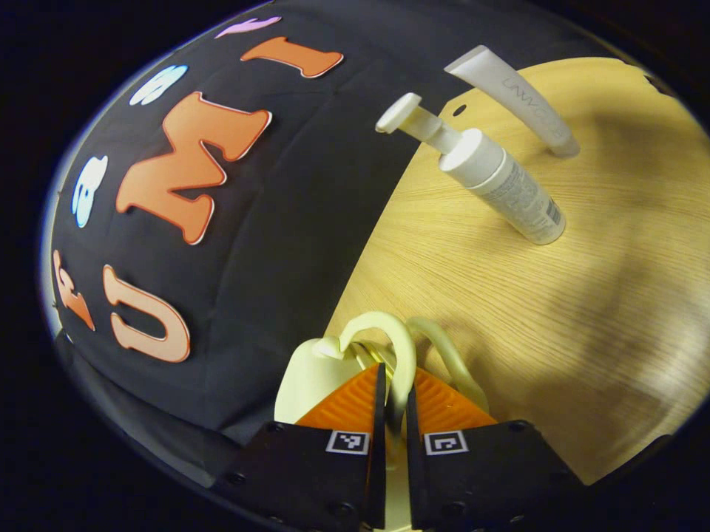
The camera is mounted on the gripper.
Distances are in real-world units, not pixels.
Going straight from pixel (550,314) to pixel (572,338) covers 4 cm.
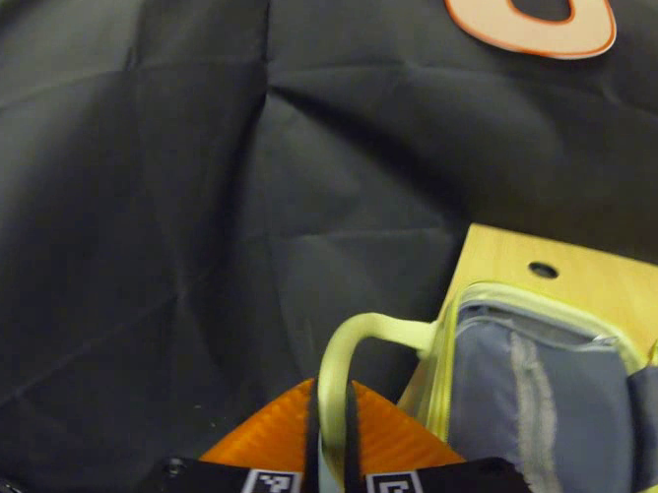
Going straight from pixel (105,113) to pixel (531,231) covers 84 cm.
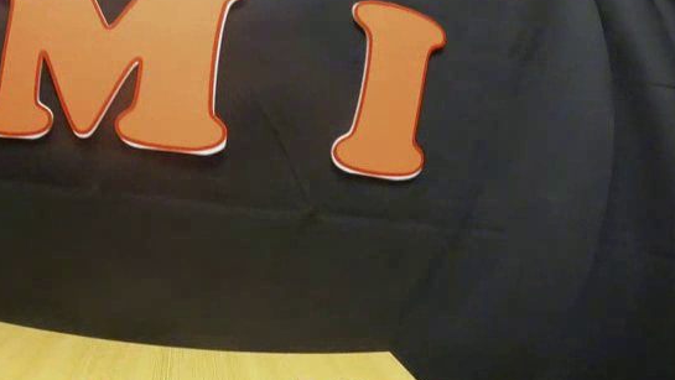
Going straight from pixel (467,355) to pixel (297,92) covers 69 cm.
